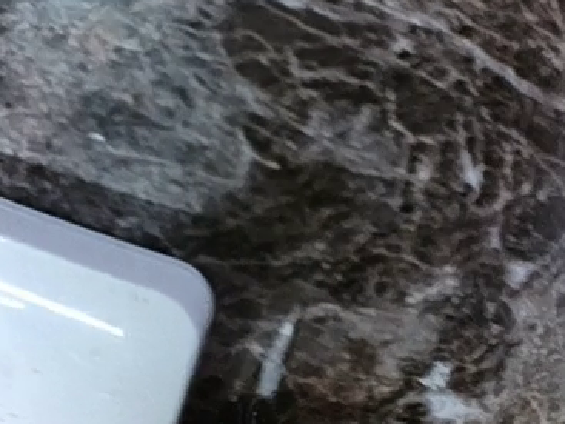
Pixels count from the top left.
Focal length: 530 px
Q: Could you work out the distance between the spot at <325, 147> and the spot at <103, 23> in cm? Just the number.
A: 4
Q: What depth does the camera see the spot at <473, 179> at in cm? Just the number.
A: 9
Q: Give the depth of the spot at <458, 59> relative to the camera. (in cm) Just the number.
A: 8
